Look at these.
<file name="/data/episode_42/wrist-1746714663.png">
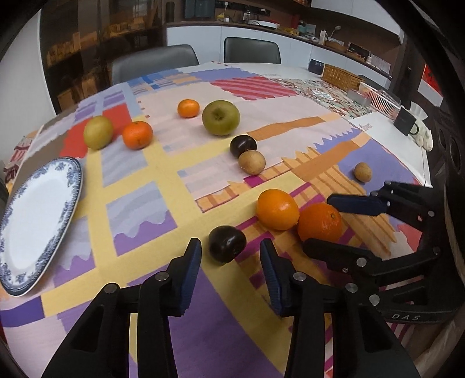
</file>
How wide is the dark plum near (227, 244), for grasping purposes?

2.8cm.

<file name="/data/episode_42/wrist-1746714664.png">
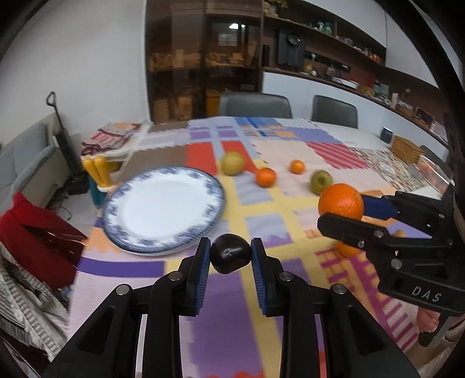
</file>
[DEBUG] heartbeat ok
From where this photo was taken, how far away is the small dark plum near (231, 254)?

11.5cm.

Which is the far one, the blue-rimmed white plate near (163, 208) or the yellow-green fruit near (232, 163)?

The yellow-green fruit.

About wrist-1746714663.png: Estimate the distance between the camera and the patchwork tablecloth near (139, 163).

19.1cm.

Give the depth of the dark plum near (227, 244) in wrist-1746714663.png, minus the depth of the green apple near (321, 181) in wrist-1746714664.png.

-18.8cm.

